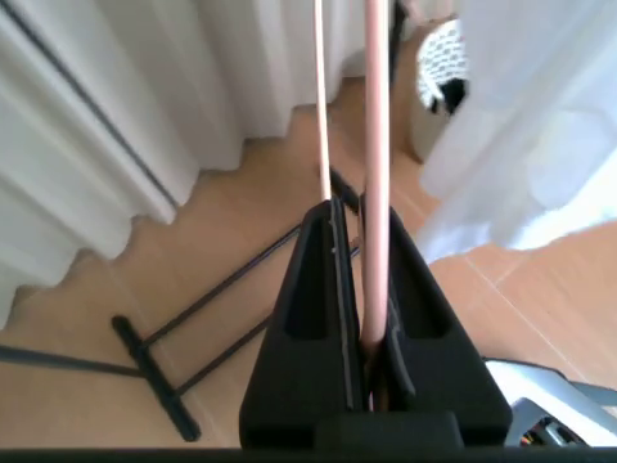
[request] Let me check the distance from pixel <130, 46> to pixel <214, 118>. I need it in centimetres.
[reply] 28.3 cm
[request] Is pixel <473, 266> more remote from the camera than pixel <148, 103>?
[reply] yep
[request] Pixel <153, 288> or pixel <205, 63>: which one is nearer the camera?
[reply] pixel <205, 63>
[request] which is nearer, pixel <88, 434> or pixel <130, 46>
[reply] pixel <130, 46>
[request] Tell me how far into the scene pixel <214, 118> sits, measured from the camera. I need it in centimetres.
[reply] 105.8 cm
